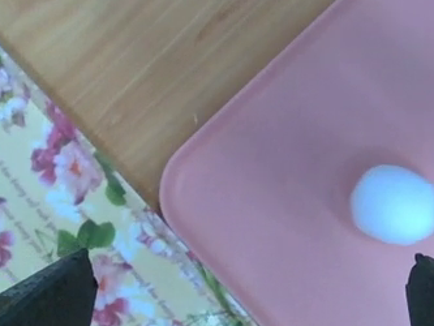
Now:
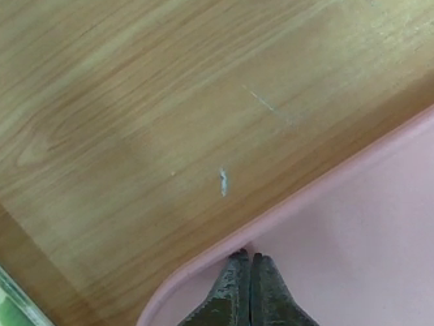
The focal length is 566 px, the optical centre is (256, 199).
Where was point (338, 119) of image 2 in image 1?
[239, 82]
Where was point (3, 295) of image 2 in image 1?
[107, 182]
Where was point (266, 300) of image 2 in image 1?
on the gripper
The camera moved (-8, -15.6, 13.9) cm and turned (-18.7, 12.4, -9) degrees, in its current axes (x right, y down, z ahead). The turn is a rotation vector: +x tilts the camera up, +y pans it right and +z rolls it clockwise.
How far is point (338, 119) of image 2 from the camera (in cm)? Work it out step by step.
Match in image 1: (239, 82)
Lens distortion: small
Corrected for the turn = (239, 82) rotated by (18.7, -12.4, 9) degrees = (140, -152)
Disparity in y = -152 - 119 = -271 px
Pixels from centre = -152 - 199 = -351 px
Depth = (focal length * move down - pixels from centre * move ahead) / disparity = (566 * (-15.6) - (-351) * 13.9) / (-271) = (-8829.6 - (-4878.9)) / (-271) = -3950.7 / (-271) = 14.6 cm
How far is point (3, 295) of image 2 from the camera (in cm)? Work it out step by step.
Match in image 1: (107, 182)
Lens distortion: small
Corrected for the turn = (107, 182) rotated by (18.7, -12.4, 9) degrees = (-31, -61)
Disparity in y = -61 - 295 = -356 px
Pixels from centre = -61 - 199 = -260 px
Depth = (focal length * move down - pixels from centre * move ahead) / disparity = (566 * (-15.6) - (-260) * 13.9) / (-356) = (-8829.6 - (-3614)) / (-356) = -5215.6 / (-356) = 14.7 cm
